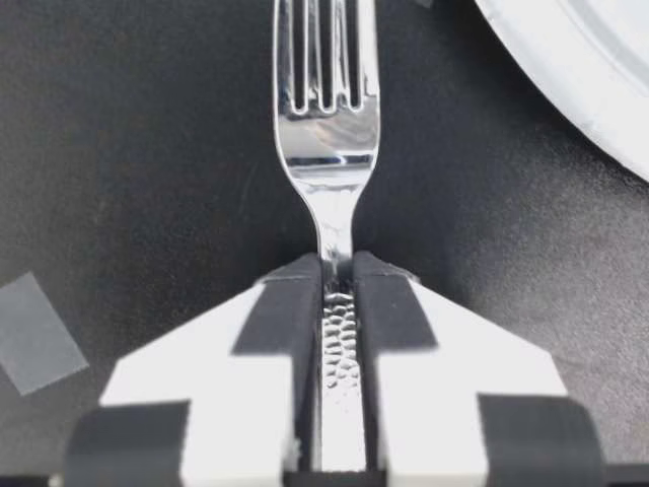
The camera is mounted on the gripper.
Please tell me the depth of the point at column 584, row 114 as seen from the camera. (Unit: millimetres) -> 150
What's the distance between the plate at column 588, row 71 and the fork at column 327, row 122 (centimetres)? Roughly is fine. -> 6
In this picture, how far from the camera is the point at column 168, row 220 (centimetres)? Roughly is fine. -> 15
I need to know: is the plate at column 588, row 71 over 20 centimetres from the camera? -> No.
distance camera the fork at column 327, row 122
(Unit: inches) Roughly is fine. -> 5
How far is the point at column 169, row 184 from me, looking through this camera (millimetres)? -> 153
